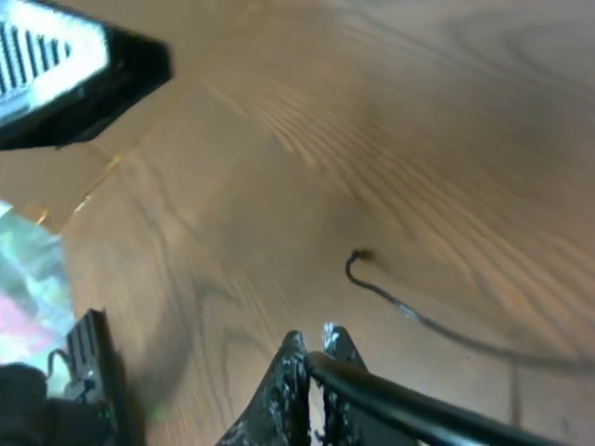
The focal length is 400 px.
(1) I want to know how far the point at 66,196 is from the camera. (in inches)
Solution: 35.0 inches.
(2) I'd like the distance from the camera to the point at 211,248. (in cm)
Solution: 56.5 centimetres.
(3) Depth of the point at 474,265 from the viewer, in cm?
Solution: 34.3 centimetres.
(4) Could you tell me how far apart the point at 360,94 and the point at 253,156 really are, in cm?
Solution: 18.2 centimetres.
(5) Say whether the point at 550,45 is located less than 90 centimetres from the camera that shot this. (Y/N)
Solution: Y.
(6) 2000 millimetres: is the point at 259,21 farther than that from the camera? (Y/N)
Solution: N.
